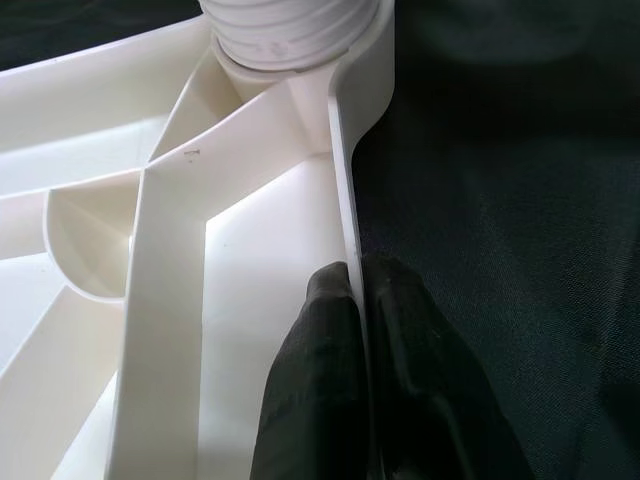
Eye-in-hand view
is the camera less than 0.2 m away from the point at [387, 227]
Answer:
yes
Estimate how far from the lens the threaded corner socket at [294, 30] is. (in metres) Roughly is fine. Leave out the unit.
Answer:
0.10
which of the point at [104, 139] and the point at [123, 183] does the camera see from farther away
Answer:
point at [104, 139]
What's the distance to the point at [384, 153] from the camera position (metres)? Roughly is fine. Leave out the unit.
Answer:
0.14
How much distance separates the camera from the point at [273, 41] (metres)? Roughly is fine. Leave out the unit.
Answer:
0.11
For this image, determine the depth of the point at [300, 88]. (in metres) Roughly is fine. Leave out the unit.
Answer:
0.12
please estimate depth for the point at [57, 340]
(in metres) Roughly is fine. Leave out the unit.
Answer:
0.12
